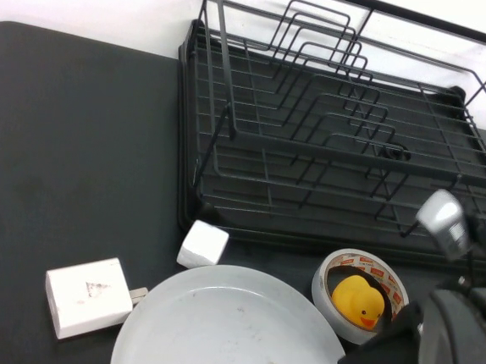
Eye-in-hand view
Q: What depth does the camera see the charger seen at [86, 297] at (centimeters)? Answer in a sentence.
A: The estimated depth of the charger seen at [86, 297] from the camera is 38.4 cm.
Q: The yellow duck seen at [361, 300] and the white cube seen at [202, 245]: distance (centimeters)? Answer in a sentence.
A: The 3D distance between the yellow duck seen at [361, 300] and the white cube seen at [202, 245] comes to 15.4 cm.
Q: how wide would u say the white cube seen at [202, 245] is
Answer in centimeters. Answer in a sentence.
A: For the white cube seen at [202, 245], the width is 3.5 cm.
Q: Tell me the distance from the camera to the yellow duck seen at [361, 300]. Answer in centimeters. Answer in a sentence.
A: The yellow duck seen at [361, 300] has a depth from the camera of 47.0 cm.
